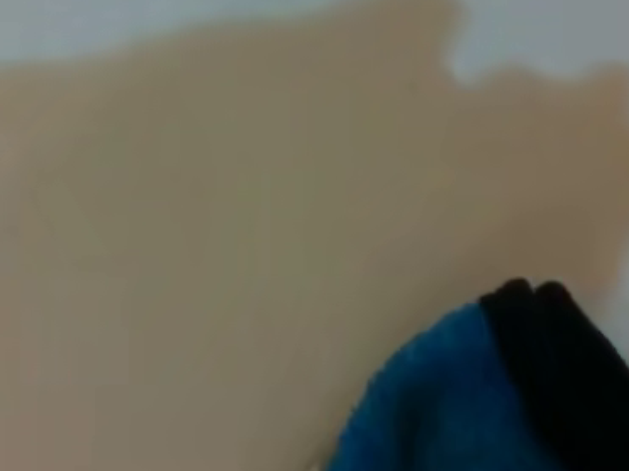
quick q: the tan liquid at (70,283) under 20 inches from the cam?
=> yes
what's the real distance the point at (331,307) to the tan liquid at (70,283)
(in inches) Number only.
=> 2.0
Estimate the distance from the camera to the point at (214,339). (in inches) Number only.
=> 7.9
Tell me how far into the scene the point at (470,226) sits, measured from the camera. (in inches) Number only.
=> 8.2
